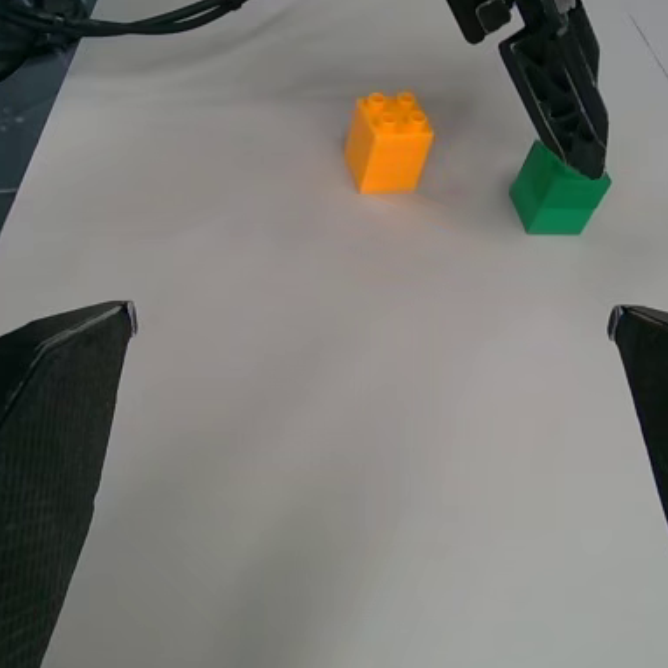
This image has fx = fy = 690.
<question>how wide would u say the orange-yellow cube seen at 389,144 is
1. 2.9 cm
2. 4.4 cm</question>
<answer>2. 4.4 cm</answer>
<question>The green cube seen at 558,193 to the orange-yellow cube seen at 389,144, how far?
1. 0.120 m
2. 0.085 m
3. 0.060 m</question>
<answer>2. 0.085 m</answer>
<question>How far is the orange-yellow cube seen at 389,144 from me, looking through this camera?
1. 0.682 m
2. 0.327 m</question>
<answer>2. 0.327 m</answer>
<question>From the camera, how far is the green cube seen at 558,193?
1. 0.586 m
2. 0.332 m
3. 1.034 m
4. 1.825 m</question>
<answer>2. 0.332 m</answer>
